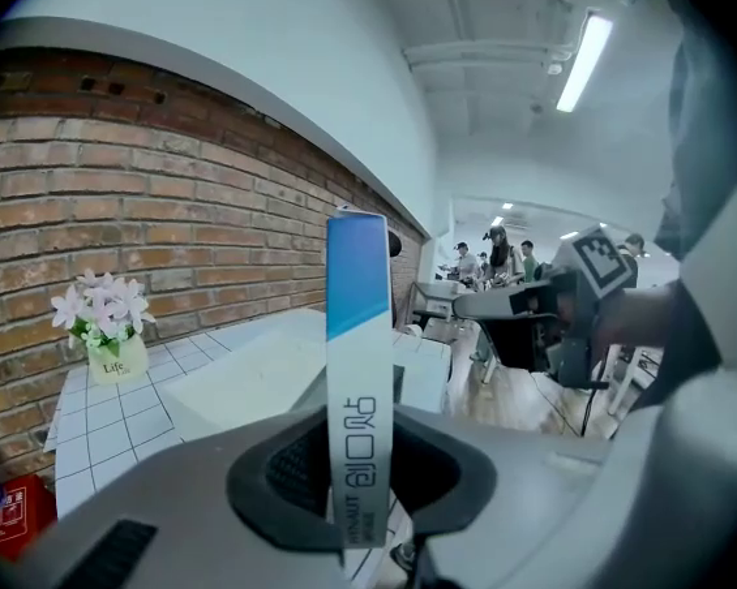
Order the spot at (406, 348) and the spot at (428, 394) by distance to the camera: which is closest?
The spot at (428, 394).
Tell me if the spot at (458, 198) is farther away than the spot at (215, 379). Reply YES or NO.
YES.
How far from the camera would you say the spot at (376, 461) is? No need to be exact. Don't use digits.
Seven centimetres.
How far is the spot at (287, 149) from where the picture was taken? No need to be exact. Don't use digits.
Sixty-one centimetres.
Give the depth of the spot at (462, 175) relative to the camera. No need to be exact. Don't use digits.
Two hundred fifty-four centimetres.
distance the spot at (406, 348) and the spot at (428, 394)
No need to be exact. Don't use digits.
Twenty centimetres.
